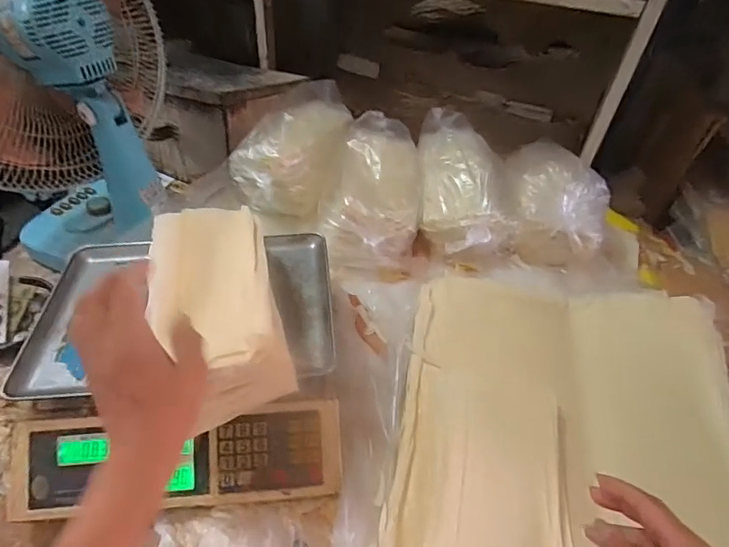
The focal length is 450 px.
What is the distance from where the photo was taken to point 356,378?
0.57 metres

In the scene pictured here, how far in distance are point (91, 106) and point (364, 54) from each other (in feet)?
3.17

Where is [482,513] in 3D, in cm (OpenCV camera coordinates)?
(11.2, 22.9, 43.5)

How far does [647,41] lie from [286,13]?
3.477ft

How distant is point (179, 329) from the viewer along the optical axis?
329 mm

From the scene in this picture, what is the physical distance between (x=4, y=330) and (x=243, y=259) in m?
0.41

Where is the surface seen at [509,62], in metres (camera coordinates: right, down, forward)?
(0.403, -0.587, 1.255)

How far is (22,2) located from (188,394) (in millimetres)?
520

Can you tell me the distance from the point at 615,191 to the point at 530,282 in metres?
0.56

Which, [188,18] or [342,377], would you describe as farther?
[188,18]

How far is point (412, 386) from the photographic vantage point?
55.4 cm

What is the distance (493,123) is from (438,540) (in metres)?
1.07

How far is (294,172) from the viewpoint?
78.0 cm

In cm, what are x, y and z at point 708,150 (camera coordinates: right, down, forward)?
(65.3, -23.4, 86.7)

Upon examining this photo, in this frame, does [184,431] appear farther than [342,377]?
No

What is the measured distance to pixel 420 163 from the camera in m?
0.82

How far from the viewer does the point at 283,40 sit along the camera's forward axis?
4.739 feet

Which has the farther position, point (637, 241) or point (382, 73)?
point (382, 73)

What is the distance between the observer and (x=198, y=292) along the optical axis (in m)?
0.44

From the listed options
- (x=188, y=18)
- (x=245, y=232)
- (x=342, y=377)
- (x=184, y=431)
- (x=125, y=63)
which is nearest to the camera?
(x=184, y=431)

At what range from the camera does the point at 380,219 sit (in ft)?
2.27

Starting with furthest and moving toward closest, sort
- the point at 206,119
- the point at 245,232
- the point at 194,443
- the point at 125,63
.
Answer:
the point at 206,119, the point at 125,63, the point at 245,232, the point at 194,443

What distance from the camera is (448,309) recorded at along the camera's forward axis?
642 mm
